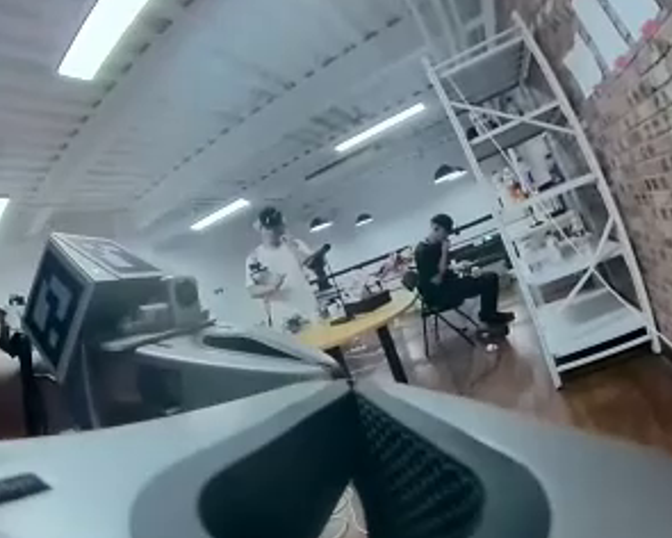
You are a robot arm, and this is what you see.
How far apart are the surface at (579, 190) and the surface at (283, 286) in real space, point to point in m? Round it.
Answer: 2.1
Under 5 m from the camera, the surface at (572, 208)?
Answer: yes
Which has the lower depth value, the surface at (279, 267) or the surface at (92, 51)?
Answer: surface at (92, 51)
What's the distance to the surface at (584, 320) from the camera position in m? Round it.
Answer: 1.8
Say whether the surface at (629, 178) sits closer to the lens than the surface at (579, 190) does.
Answer: yes
